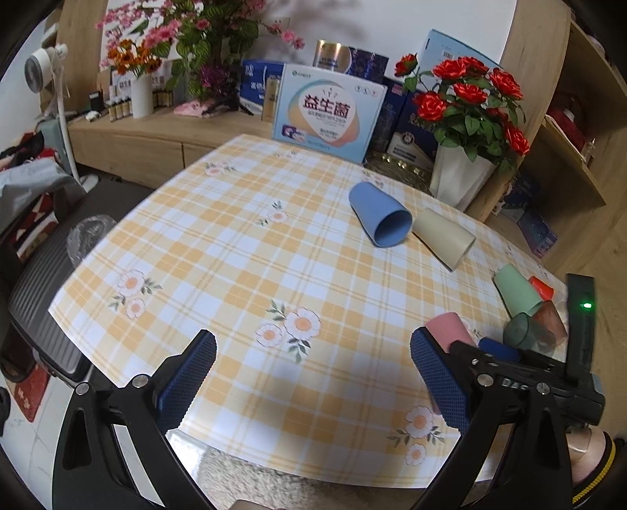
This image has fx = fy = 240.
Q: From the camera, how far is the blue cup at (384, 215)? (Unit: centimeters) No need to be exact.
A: 32 centimeters
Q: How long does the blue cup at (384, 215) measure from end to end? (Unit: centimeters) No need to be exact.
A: 12 centimeters
